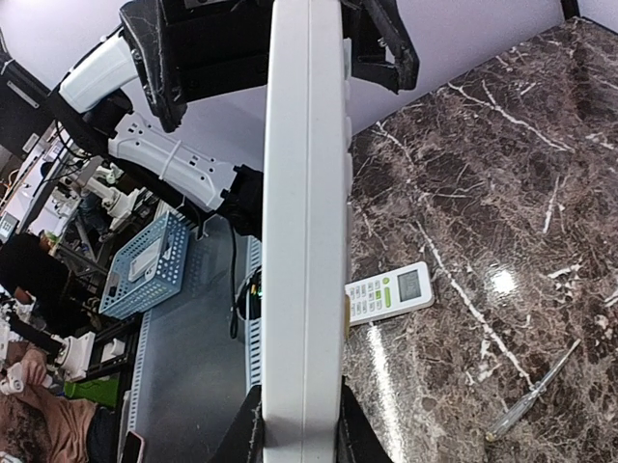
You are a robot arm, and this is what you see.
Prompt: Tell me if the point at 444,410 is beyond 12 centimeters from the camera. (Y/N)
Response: Y

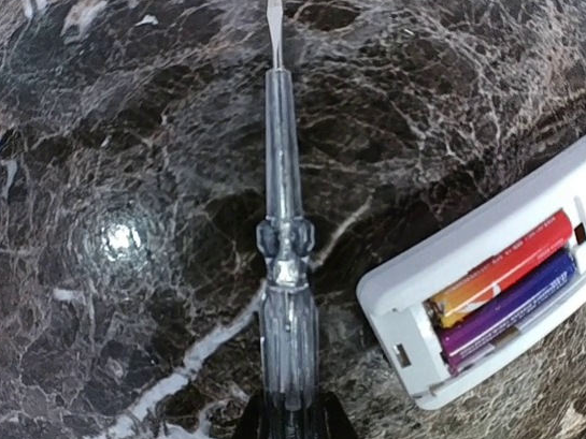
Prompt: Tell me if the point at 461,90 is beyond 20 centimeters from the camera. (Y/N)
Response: N

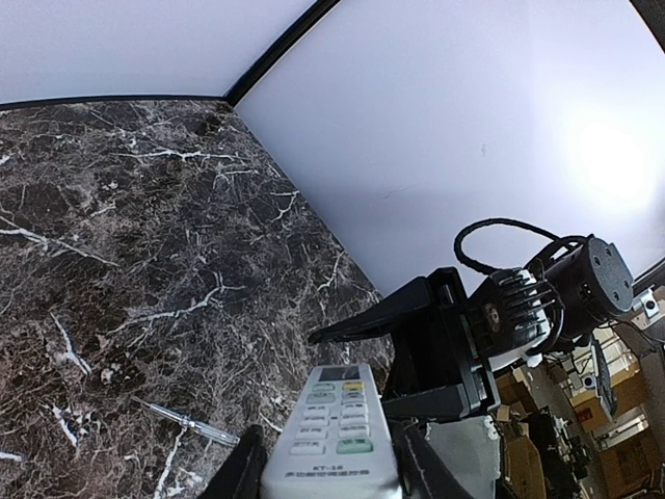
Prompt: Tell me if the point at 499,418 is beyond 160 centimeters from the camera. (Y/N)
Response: Y

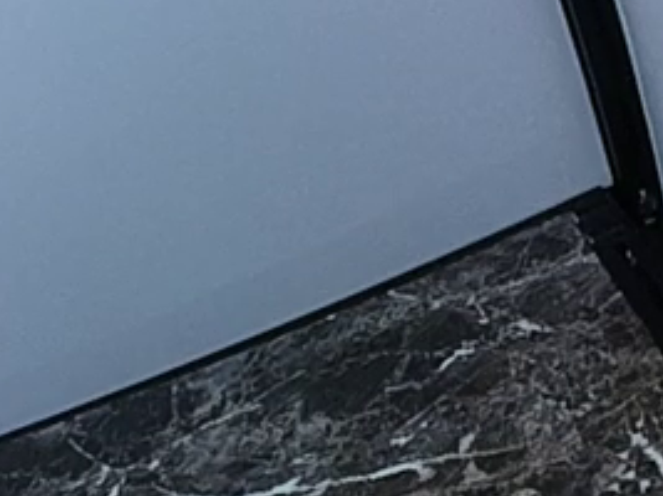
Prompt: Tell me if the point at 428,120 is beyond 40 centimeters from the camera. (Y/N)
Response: Y

